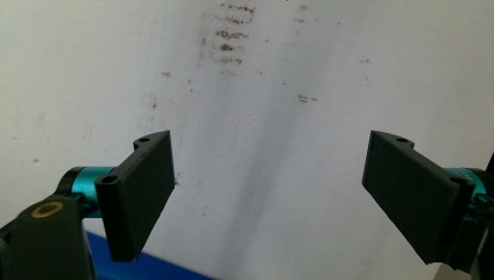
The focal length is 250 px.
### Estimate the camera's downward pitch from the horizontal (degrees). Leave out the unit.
79

